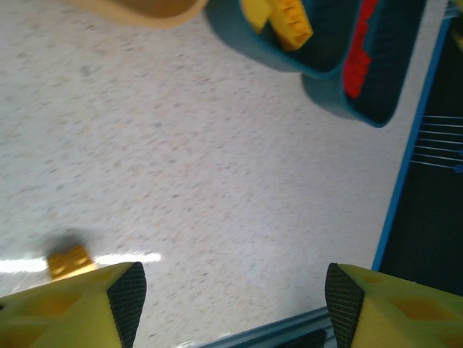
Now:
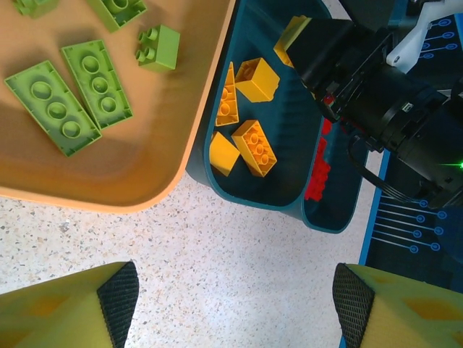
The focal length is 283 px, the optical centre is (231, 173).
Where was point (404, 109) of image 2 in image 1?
moved
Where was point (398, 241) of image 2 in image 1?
[440, 161]
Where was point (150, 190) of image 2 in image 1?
[174, 14]
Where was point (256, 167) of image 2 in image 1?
[289, 37]
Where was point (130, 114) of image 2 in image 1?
out of view
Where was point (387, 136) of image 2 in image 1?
moved
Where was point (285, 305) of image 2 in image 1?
[318, 212]
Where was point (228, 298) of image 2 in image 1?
[259, 189]
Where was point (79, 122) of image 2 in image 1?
out of view
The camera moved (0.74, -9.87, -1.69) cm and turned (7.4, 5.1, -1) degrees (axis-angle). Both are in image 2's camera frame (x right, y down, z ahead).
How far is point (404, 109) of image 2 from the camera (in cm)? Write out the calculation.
Same point in image 1: it moved, so can't triangulate
Estimated depth ~ 21.0 cm
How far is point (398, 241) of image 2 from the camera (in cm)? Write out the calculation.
Same point in image 1: (440, 161)
Lens distortion: small
Corrected for the turn = (440, 161) rotated by (-7.4, -5.1, 1) degrees = (404, 201)
Disparity in y = 201 - 241 = -40 px
Pixels from centre = 201 - 173 = 28 px
Depth = (focal length * move down - pixels from centre * move ahead) / disparity = (283 * (-9.87) - 28 * (-1.69)) / (-40) = (-2793.21 - (-47.32)) / (-40) = -2745.89 / (-40) = 68.6 cm
